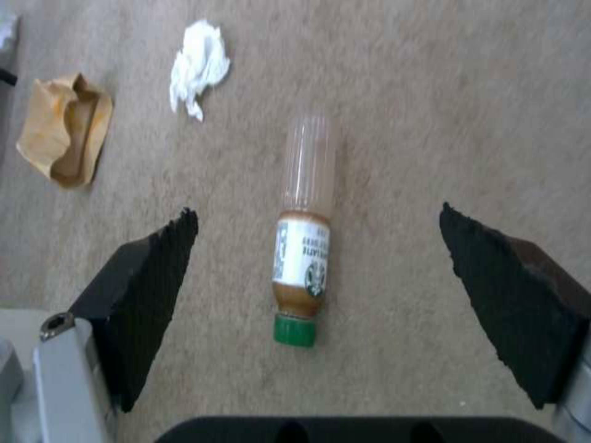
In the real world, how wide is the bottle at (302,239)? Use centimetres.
approx. 4.9 cm
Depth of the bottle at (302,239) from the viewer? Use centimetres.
approx. 26.6 cm
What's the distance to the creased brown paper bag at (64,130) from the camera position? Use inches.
approx. 21.5 in
